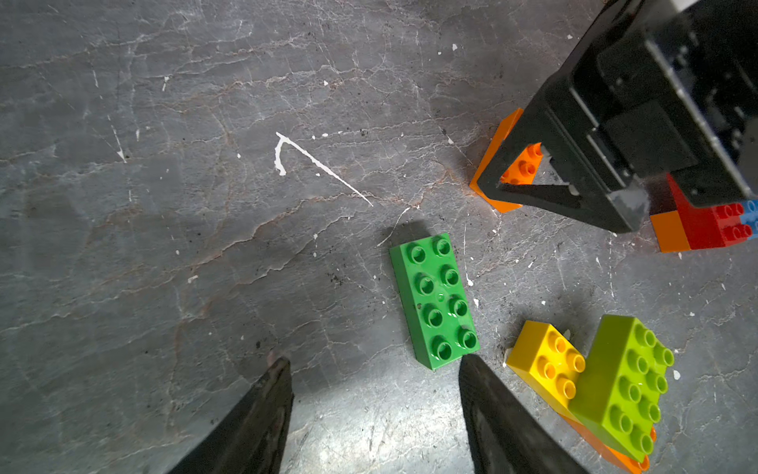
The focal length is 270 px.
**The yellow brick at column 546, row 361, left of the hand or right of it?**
right

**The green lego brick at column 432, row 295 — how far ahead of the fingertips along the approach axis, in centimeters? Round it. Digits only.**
5

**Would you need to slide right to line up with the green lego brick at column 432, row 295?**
yes

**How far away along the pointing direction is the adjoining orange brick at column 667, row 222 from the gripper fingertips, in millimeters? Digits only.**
140

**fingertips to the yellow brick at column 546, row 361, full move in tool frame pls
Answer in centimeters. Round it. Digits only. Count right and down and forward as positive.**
(10, 5, 4)

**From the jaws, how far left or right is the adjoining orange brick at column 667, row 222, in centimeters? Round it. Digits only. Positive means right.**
25

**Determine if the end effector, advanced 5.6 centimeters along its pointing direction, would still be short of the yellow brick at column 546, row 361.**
no

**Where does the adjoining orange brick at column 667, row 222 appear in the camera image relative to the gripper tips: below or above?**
above

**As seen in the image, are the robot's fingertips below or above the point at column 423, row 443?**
above

